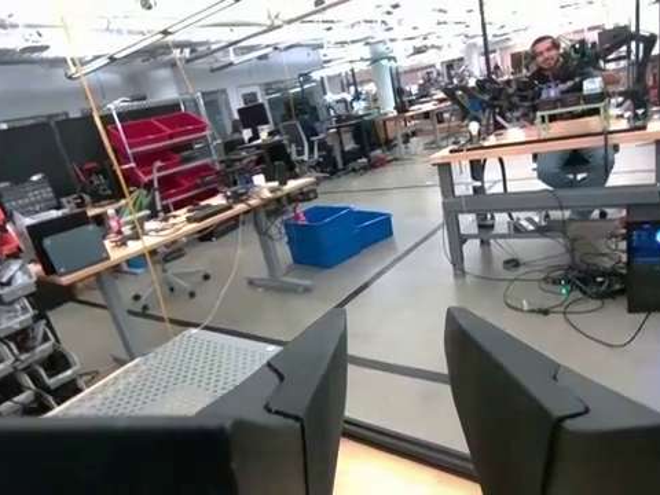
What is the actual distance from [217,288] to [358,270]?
1151mm

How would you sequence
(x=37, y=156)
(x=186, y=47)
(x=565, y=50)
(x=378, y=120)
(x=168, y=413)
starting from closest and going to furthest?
(x=168, y=413)
(x=565, y=50)
(x=37, y=156)
(x=186, y=47)
(x=378, y=120)

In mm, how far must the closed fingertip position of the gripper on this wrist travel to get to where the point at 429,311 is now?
2492

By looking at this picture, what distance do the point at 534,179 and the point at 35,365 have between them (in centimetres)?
306.9

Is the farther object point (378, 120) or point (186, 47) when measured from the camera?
point (378, 120)

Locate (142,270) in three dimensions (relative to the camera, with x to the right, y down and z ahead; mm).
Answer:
(-1754, 213, 4242)

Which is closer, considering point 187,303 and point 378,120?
point 187,303

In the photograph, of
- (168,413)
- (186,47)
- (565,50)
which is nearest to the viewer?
(168,413)

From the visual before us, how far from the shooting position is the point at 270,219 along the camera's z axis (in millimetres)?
3278

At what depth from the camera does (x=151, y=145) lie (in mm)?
4819

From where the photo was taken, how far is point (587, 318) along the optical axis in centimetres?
209.3

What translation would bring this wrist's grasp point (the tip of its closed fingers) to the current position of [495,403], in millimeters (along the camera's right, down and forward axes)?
(13, 8, -34)

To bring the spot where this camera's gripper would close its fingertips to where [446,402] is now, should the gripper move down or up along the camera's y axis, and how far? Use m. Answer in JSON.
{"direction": "down", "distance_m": 0.611}

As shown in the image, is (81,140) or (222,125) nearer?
(81,140)

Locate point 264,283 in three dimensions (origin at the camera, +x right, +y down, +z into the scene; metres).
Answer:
(-0.486, 0.274, 3.370)

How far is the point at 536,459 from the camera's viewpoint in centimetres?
6.1

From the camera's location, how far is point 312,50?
5.44 meters

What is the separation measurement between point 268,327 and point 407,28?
14.110ft

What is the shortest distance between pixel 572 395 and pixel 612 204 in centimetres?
255.1

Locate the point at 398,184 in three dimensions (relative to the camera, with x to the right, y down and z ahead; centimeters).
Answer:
(81.7, -74.7, 529.5)

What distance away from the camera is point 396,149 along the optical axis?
19.131ft

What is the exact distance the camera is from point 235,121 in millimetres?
5166

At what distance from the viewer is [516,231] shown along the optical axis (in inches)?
108.67

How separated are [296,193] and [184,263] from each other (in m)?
1.74

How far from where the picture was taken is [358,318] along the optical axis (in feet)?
8.57

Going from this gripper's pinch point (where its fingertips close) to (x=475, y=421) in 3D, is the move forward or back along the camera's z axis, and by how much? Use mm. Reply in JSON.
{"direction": "back", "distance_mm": 24}

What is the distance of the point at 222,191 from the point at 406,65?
3459 mm
